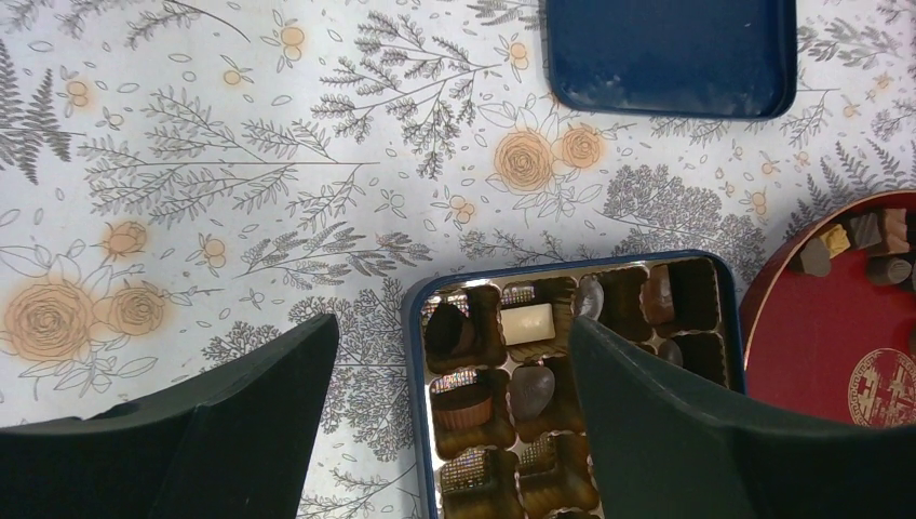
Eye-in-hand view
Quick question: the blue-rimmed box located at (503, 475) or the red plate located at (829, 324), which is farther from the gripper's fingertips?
the red plate
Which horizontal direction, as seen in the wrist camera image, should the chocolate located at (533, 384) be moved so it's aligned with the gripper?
left
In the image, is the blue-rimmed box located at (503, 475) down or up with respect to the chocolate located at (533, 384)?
down
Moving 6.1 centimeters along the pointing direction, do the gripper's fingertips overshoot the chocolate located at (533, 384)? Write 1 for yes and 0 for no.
1
